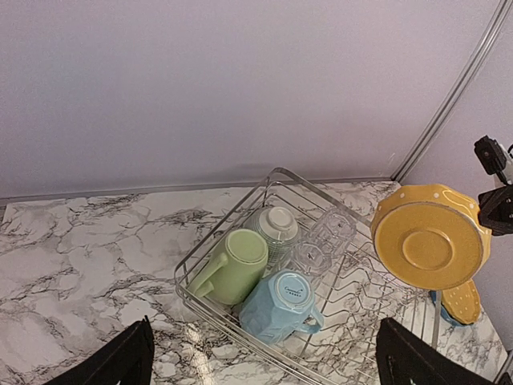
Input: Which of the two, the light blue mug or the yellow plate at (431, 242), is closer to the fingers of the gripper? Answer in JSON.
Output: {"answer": "light blue mug"}
